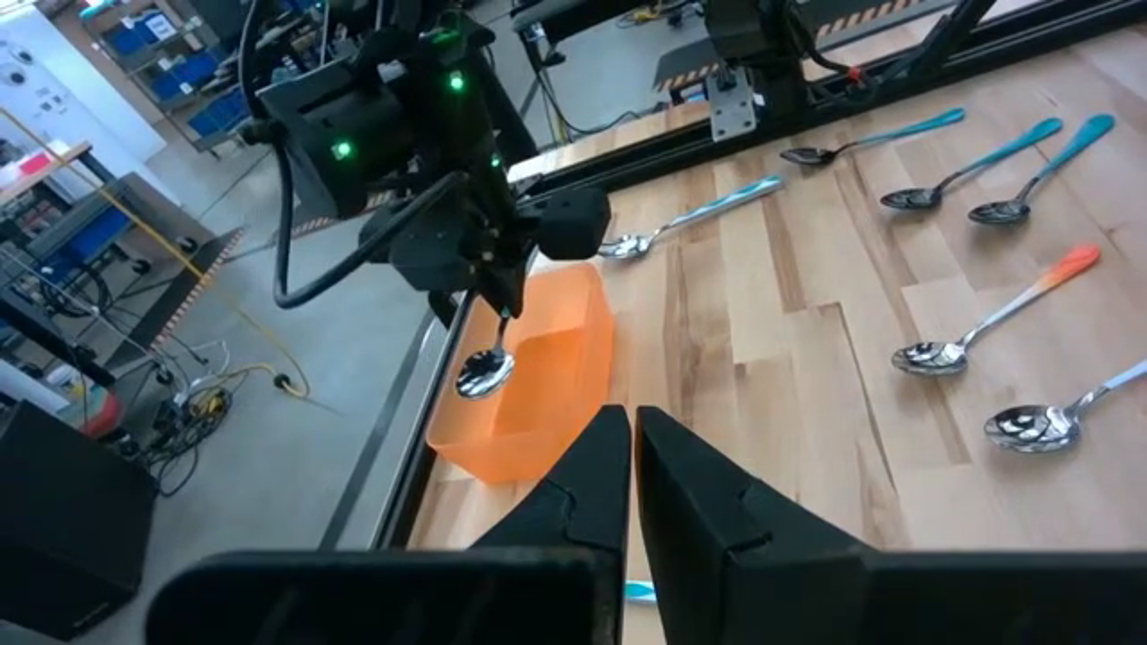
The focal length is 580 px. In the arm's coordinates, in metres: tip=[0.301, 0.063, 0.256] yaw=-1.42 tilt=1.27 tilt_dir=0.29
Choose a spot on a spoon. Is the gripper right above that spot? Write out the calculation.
Spoon: at (929, 359)
Where the gripper would land: below the image
Gap right in the image: about 0.128 m
Gap up in the image: about 0.204 m
Image right, in the arm's axes = (cos(yaw), sin(yaw)) = (cos(-1.42), sin(-1.42)) = (0.150, -0.989)
Image up, in the arm's axes = (-sin(yaw), cos(yaw)) = (0.989, 0.150)
Move = gap right * image right + gap up * image up = 0.128 * (0.150, -0.989) + 0.204 * (0.989, 0.150) = (0.221, -0.096) m
Target = tip + move = (0.301, 0.063) + (0.221, -0.096) = (0.522, -0.033) m
Distance to move = sqrt(0.221^2 + (-0.096)^2) = 0.241 m
Lined up (within 0.02 m)? 0.241 >= 0.02, so no
